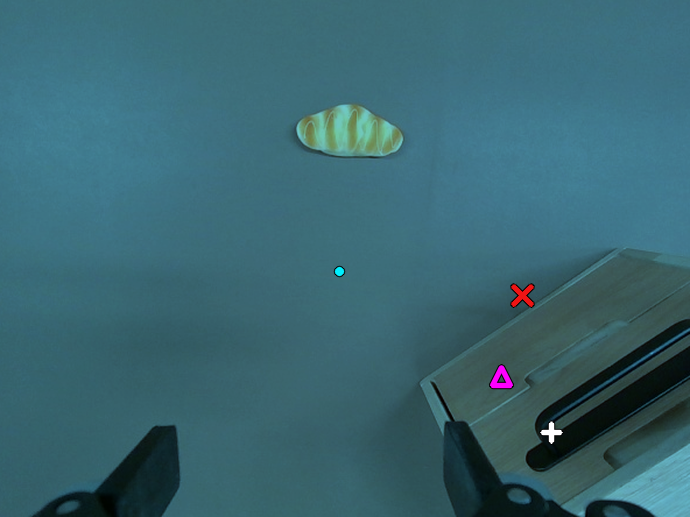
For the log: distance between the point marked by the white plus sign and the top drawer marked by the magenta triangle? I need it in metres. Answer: Approximately 0.098 m.
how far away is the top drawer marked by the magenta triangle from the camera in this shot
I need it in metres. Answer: Approximately 0.519 m.
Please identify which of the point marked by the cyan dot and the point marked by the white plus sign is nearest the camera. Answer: The point marked by the white plus sign.
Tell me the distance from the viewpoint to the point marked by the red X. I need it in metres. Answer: Approximately 0.629 m.
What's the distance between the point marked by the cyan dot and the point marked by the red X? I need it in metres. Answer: Approximately 0.257 m.
